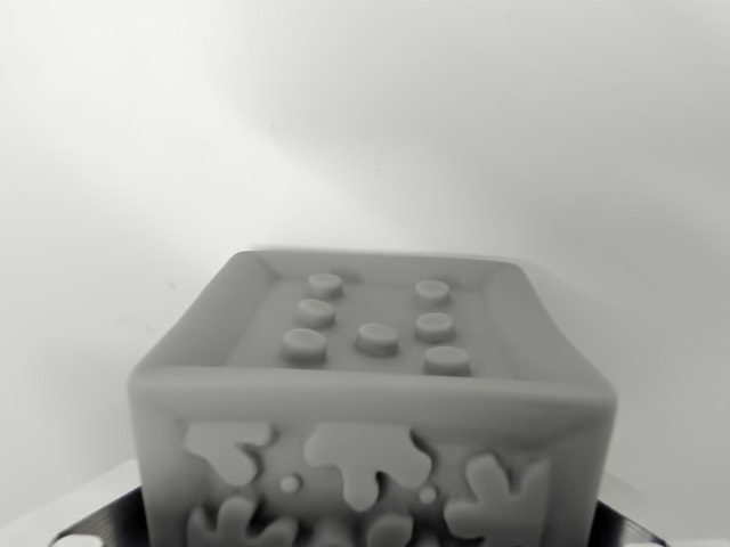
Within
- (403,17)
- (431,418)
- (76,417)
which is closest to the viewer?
(431,418)

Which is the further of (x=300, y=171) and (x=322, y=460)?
(x=300, y=171)

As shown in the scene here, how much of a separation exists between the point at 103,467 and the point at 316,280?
0.075 m

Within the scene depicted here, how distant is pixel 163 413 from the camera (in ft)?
0.227

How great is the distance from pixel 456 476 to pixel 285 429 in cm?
2.2

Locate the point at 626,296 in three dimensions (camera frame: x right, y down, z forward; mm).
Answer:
(52, 4, 119)

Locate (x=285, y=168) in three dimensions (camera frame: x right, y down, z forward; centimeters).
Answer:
(-1.7, -2.1, 11.2)

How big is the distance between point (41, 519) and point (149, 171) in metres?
0.063

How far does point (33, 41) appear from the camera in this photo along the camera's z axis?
106mm

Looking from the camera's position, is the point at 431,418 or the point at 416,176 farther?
the point at 416,176

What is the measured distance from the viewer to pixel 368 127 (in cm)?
11.0

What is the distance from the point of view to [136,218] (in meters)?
0.115

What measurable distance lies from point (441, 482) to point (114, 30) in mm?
96

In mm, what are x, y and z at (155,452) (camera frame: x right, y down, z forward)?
(-27, 22, 72)

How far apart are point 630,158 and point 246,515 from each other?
0.303 feet

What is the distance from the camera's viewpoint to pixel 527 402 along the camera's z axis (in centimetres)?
6.8

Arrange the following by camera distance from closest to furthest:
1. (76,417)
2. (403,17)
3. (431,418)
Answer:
(431,418), (403,17), (76,417)

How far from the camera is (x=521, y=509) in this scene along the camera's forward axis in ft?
0.242

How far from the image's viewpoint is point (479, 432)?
0.227ft

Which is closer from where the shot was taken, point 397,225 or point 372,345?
point 372,345

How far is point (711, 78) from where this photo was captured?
10.8cm

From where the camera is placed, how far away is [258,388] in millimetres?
68

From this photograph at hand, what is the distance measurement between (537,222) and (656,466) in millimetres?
63
